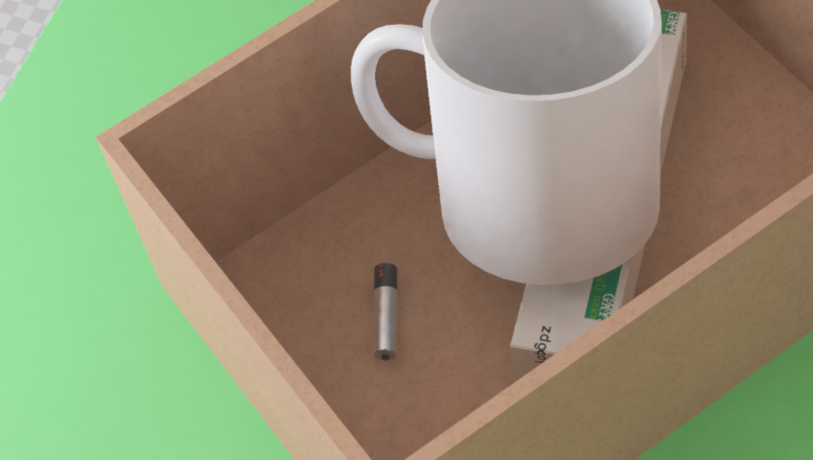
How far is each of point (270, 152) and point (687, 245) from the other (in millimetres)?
189

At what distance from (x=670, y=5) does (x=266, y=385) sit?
0.297 meters

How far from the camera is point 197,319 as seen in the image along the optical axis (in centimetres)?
80.8

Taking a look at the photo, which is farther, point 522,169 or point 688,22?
point 688,22

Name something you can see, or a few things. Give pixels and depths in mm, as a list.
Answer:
- mug (537, 152): 705 mm

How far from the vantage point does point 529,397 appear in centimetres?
66.9

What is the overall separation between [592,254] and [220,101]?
16.6 cm

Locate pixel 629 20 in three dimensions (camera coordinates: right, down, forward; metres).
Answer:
(0.089, -0.084, 0.748)

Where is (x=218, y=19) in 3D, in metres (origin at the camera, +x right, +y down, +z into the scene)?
(-0.094, -0.105, 0.928)

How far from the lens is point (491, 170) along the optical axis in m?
0.719

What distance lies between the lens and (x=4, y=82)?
67.72 inches

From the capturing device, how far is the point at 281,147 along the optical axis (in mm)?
819

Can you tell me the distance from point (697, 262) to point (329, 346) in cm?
19.8

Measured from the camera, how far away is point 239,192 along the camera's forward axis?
2.700ft

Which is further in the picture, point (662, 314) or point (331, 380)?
point (331, 380)

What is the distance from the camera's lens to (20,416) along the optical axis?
822 millimetres

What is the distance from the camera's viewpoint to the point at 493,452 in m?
0.684

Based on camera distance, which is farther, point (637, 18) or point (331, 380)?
point (331, 380)
